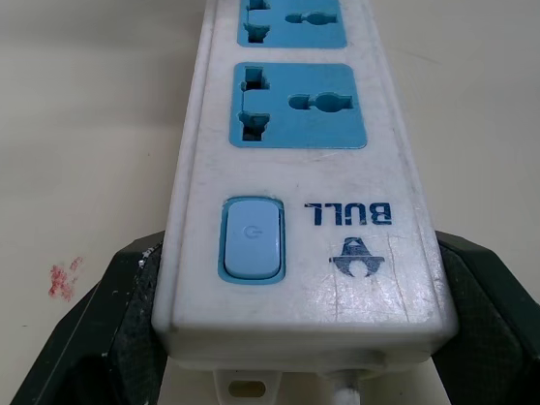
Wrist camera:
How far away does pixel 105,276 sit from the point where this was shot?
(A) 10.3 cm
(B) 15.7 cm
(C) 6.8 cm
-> C
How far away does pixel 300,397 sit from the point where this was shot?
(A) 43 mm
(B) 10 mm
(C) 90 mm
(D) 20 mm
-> C
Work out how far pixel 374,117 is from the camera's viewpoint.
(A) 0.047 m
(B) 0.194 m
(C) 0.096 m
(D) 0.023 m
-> C
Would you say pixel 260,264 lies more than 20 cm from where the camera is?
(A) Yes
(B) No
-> B
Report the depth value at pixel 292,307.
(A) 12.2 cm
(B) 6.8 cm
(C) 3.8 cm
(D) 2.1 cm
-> B
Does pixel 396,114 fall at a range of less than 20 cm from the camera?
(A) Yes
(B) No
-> A
